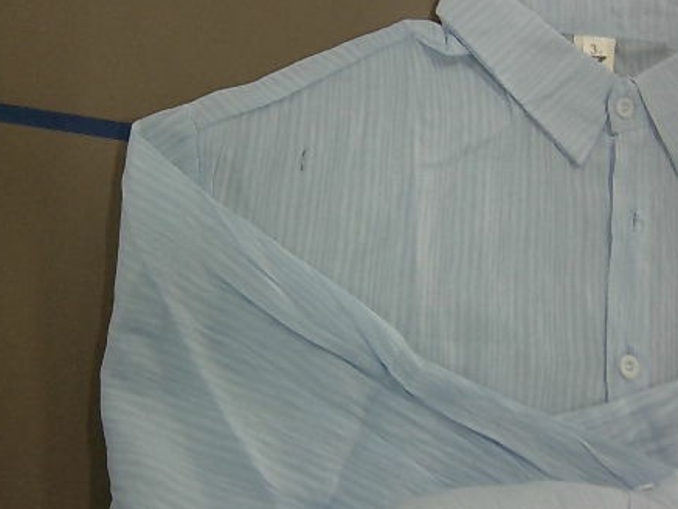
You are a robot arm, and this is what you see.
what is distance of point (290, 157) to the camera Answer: ~0.393 m
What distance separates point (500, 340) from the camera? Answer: ~0.402 m
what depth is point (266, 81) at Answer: ~0.398 m
